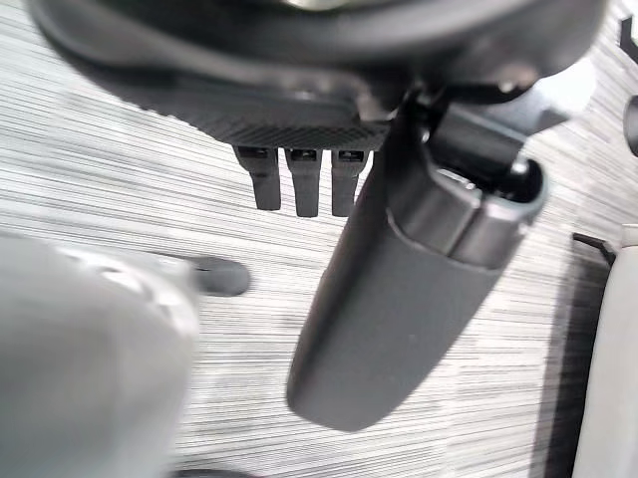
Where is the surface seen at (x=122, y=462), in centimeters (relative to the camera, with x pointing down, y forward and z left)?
(10.8, 15.3, 10.7)

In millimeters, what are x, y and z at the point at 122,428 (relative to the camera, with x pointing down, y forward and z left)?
(90, 152, 107)

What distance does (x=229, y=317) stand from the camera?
0.53 meters

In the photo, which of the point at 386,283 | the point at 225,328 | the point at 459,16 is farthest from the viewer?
the point at 225,328

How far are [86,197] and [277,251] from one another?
293 millimetres

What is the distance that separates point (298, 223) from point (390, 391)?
501 mm

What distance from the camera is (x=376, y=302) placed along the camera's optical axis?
0.07m

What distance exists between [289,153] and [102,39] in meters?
0.08

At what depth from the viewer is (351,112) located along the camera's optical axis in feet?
0.19

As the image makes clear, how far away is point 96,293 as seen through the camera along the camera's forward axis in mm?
149

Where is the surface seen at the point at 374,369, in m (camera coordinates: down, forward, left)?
(0.031, 0.078, -0.011)

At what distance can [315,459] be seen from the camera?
608 mm

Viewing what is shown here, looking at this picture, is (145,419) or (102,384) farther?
(145,419)

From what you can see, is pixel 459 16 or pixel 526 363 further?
pixel 526 363

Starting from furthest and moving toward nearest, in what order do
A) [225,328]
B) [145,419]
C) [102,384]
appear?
[225,328]
[145,419]
[102,384]

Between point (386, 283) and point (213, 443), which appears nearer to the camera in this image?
point (386, 283)

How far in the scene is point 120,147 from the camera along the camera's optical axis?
45.5cm

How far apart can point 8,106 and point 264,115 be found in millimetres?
572

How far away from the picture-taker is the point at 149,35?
45mm

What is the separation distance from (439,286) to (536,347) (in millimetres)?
1016

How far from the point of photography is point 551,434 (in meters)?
0.92

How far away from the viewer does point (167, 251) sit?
0.48m

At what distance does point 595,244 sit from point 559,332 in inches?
11.05
